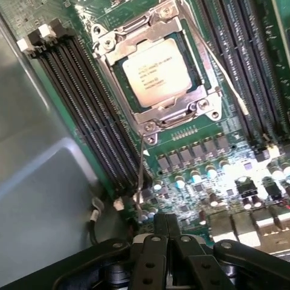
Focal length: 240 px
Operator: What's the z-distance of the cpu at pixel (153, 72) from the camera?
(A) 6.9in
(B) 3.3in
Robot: A
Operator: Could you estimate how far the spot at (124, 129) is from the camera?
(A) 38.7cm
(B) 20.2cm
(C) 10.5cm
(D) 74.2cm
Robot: B
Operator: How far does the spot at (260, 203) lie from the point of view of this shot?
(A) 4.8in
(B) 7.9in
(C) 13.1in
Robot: B
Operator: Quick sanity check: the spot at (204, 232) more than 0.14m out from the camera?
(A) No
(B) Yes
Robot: B
